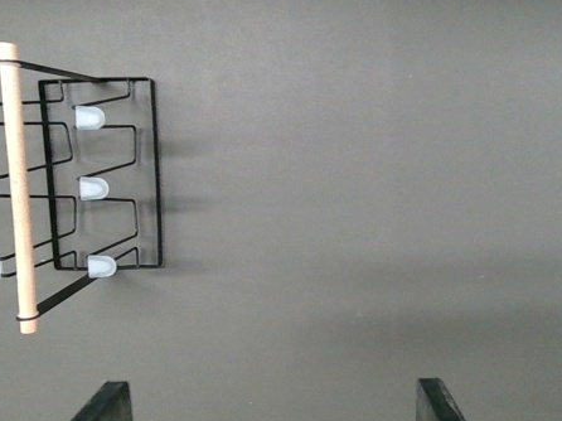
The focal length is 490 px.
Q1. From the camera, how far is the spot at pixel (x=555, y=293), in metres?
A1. Looking through the camera, the spot at pixel (x=555, y=293) is about 0.584 m away.

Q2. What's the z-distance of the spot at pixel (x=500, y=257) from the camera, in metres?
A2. Along the camera's viewing axis, the spot at pixel (x=500, y=257) is 0.582 m out.

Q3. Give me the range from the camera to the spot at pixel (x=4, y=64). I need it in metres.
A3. In this image, the depth of the spot at pixel (x=4, y=64) is roughly 0.407 m.

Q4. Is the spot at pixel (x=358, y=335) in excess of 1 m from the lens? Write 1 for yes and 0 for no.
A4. 0

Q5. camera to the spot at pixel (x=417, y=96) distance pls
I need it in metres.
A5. Looking through the camera, the spot at pixel (x=417, y=96) is about 0.562 m away.

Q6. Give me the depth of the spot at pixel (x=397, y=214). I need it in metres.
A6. The range from the camera to the spot at pixel (x=397, y=214) is 0.583 m.

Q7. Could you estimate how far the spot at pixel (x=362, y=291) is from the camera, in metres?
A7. As far as I can tell, the spot at pixel (x=362, y=291) is 0.599 m from the camera.

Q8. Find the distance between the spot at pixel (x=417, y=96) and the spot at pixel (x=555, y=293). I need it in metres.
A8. Between the spot at pixel (x=417, y=96) and the spot at pixel (x=555, y=293), the distance is 0.298 m.

